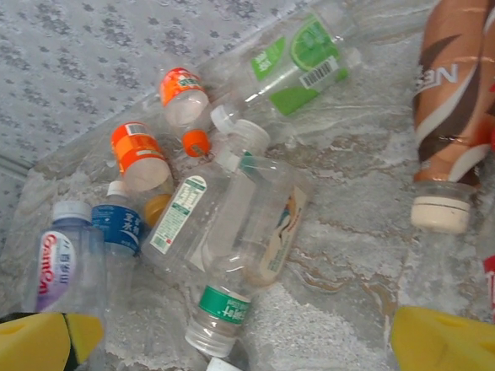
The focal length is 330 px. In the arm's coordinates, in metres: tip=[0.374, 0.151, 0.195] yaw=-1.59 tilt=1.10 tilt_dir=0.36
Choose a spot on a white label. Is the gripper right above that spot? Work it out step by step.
White label: pixel (188, 196)
Where the gripper would land: (388, 362)
Offset right in the picture ≈ -0.124 m
Offset up in the picture ≈ 0.144 m
Picture right, in the arm's axes = (cos(yaw), sin(yaw)) = (cos(-1.59), sin(-1.59)) = (-0.019, -1.000)
Picture up, in the arm's axes = (-sin(yaw), cos(yaw)) = (1.000, -0.019)
Move = offset right × picture right + offset up × picture up = -0.124 × (-0.019, -1.000) + 0.144 × (1.000, -0.019) = (0.146, 0.121) m
Goal = tip + move = (0.374, 0.151) + (0.146, 0.121) = (0.520, 0.272) m
Distance to move = √(0.146² + 0.121²) = 0.190 m
Lined up (within 0.02 m)? 0.190 ≥ 0.02, so no
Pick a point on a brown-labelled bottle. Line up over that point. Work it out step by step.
Brown-labelled bottle: pixel (454, 99)
Where the gripper would land: (388, 362)
Offset right in the picture ≈ 0.089 m
Offset up in the picture ≈ 0.140 m
Picture right, in the arm's axes = (cos(yaw), sin(yaw)) = (cos(-1.59), sin(-1.59)) = (-0.019, -1.000)
Picture up, in the arm's axes = (-sin(yaw), cos(yaw)) = (1.000, -0.019)
Move = offset right × picture right + offset up × picture up = 0.089 × (-0.019, -1.000) + 0.140 × (1.000, -0.019) = (0.138, -0.092) m
Goal = tip + move = (0.374, 0.151) + (0.138, -0.092) = (0.512, 0.059) m
Distance to move = √(0.138² + (-0.092)²) = 0.166 m
Lined up already (within 0.02 m)? 0.166 ≥ 0.02, so no
